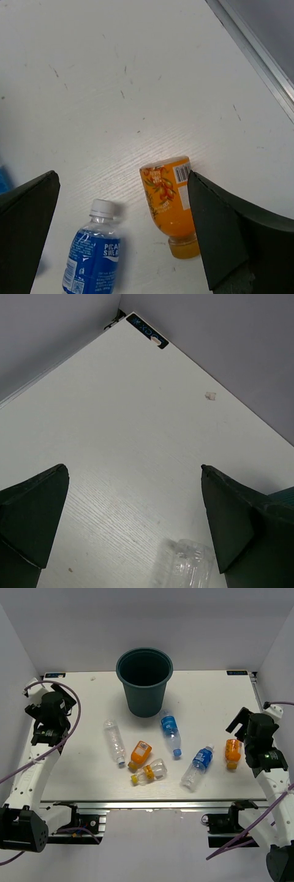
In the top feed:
Q: I'm trying to figure out if the point at x=77, y=94 or the orange bottle located at x=169, y=198 is closer to the camera. Which?
(A) the point at x=77, y=94 (B) the orange bottle located at x=169, y=198
A: B
Q: Which is closer to where the photo was taken from, the blue-labelled bottle located at x=93, y=258 or the point at x=176, y=140?
(A) the blue-labelled bottle located at x=93, y=258 (B) the point at x=176, y=140
A: A
Q: Depth estimate for the point at x=78, y=88, please.
(A) 80.7 cm (B) 9.7 cm (C) 19.7 cm (D) 39.9 cm
A: D
Q: Let me know the depth of the point at x=102, y=24.
(A) 41.9 cm (B) 19.8 cm
A: A
Q: depth from camera for the point at x=172, y=114
(A) 64.1 cm (B) 36.0 cm (C) 114.1 cm
A: B
Q: is the point at x=161, y=194 closer than 60 cm to the camera
(A) No (B) Yes
A: B
Q: How far into the scene is the point at x=129, y=179, counting from the camera?
(A) 35.0 cm (B) 62.0 cm
A: A
